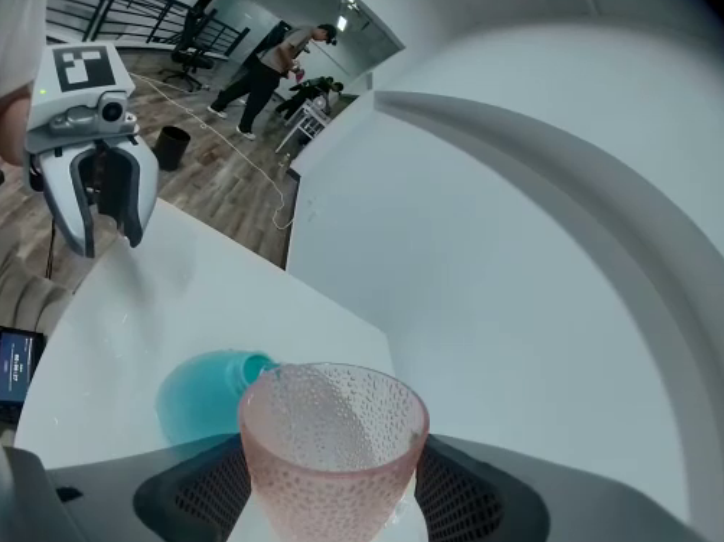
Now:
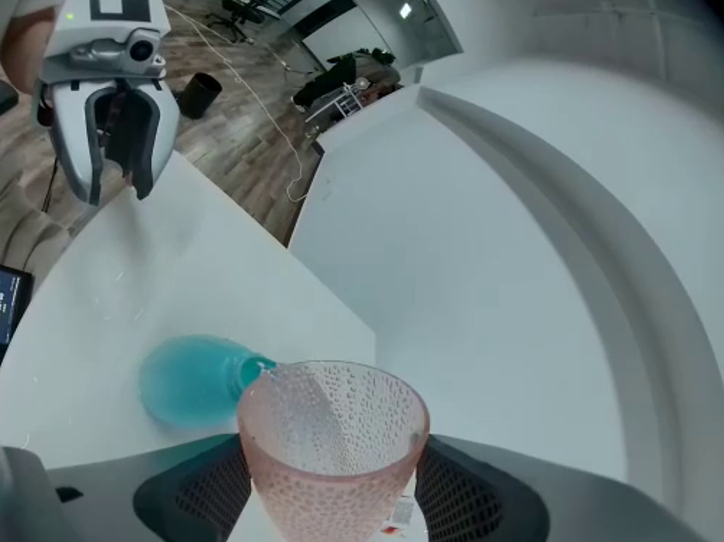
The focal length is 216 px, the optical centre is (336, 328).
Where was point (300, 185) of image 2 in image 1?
[285, 212]
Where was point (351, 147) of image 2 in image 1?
[324, 165]
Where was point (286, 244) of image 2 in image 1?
[282, 267]
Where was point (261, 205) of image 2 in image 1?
[252, 239]
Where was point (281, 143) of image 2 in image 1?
[258, 177]
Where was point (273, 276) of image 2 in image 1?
[272, 296]
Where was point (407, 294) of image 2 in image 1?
[409, 290]
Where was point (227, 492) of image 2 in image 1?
on the gripper
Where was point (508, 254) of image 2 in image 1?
[497, 226]
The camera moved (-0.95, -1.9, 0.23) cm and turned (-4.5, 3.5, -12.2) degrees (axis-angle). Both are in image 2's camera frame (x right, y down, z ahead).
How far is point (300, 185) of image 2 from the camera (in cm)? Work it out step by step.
Match in image 1: (285, 212)
Lens distortion: too large to triangulate
Depth by eye ≈ 178.0 cm
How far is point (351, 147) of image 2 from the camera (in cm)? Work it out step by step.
Match in image 1: (324, 165)
Lens distortion: too large to triangulate
Depth by eye ≈ 184.2 cm
